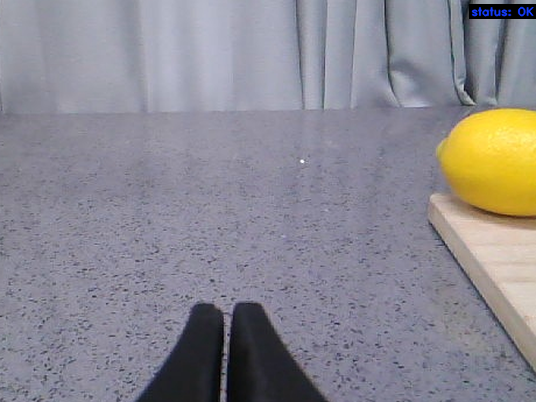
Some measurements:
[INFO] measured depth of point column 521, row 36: 0.680 m
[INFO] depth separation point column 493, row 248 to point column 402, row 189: 0.136 m
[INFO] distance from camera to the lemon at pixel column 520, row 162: 0.331 m
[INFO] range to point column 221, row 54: 0.686 m
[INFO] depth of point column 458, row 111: 0.689 m
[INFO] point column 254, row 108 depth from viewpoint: 0.710 m
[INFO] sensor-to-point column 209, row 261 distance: 0.350 m
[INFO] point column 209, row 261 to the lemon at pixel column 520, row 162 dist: 0.186 m
